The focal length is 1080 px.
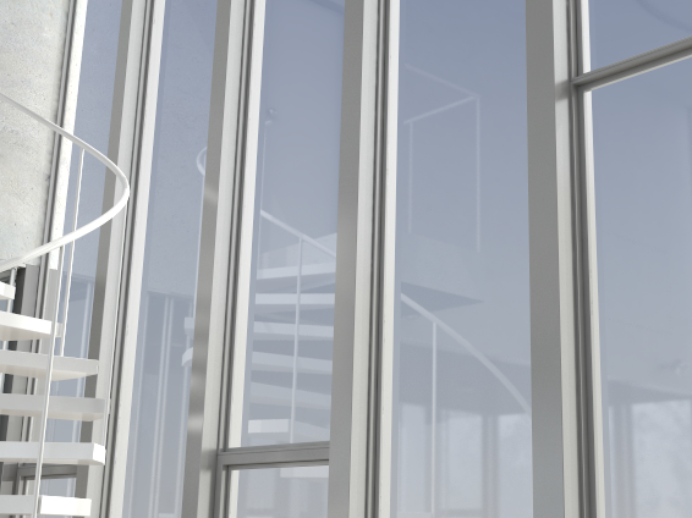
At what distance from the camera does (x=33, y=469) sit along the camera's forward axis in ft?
18.7

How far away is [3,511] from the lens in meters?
3.71

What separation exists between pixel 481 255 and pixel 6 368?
218cm

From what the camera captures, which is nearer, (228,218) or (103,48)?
(228,218)

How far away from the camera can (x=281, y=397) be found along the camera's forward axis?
169 inches

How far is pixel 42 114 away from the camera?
20.5 ft

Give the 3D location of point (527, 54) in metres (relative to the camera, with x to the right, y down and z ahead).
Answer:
(0.59, -0.66, 3.47)

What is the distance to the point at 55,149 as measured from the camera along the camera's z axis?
6.27 metres

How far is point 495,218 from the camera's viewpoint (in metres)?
3.60

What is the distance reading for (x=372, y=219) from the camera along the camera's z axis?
4019 mm

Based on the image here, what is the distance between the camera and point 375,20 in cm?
421

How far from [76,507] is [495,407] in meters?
1.53

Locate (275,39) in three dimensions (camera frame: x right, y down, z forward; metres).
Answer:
(-0.31, -0.98, 4.81)

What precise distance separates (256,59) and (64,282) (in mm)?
1823

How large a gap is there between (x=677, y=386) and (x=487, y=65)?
4.50 ft

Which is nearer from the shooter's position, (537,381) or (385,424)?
(537,381)

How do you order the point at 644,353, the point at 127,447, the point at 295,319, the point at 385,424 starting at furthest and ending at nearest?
the point at 127,447, the point at 295,319, the point at 385,424, the point at 644,353

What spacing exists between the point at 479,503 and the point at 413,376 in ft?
1.73

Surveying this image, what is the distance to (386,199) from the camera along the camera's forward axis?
4038 millimetres

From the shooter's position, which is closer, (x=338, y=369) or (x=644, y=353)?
(x=644, y=353)

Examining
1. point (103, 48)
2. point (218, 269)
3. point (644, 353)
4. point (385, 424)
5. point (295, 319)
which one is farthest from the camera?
point (103, 48)

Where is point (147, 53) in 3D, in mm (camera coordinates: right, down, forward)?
(-1037, -1078, 5686)

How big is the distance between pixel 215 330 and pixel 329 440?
2.70ft
